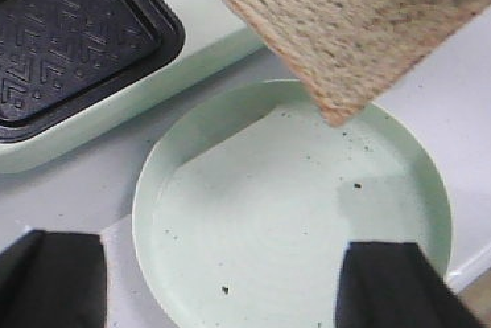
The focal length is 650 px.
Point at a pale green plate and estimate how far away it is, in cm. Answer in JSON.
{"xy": [256, 193], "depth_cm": 40.5}
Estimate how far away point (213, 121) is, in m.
0.427
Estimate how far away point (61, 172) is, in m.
0.420
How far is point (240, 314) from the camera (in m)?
0.366
